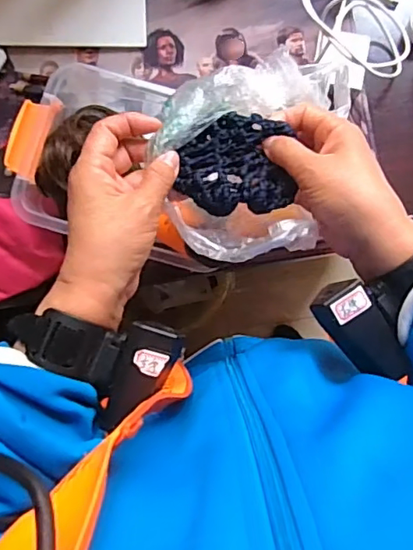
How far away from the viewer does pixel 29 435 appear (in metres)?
0.304

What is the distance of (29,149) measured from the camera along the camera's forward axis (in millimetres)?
474

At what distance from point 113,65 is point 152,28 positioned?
5.8 cm

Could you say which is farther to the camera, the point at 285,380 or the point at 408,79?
the point at 408,79

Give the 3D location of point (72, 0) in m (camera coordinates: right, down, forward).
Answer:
(-0.138, -0.287, 0.556)

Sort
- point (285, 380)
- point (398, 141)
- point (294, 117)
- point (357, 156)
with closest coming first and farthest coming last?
1. point (285, 380)
2. point (357, 156)
3. point (294, 117)
4. point (398, 141)

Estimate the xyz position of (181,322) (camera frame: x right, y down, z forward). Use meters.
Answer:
(-0.048, 0.097, 1.161)

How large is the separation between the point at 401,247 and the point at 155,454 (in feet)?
0.614

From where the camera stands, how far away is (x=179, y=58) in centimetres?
56.3

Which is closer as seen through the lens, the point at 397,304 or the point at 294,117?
the point at 397,304

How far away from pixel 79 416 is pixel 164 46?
1.329 ft

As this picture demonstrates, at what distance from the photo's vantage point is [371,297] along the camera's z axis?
334 millimetres

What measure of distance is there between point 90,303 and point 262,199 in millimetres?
128

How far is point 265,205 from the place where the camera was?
14.05 inches

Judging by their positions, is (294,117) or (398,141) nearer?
(294,117)

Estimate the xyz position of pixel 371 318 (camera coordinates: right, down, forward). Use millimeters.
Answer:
(103, 26, 328)

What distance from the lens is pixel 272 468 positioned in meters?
0.217

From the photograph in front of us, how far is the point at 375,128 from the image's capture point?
1.859ft

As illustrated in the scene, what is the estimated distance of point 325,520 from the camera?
0.187 m

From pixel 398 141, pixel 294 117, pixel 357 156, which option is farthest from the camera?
pixel 398 141

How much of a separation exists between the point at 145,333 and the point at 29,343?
0.219ft

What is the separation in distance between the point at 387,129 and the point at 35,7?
0.394 metres

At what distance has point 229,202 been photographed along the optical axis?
357 millimetres
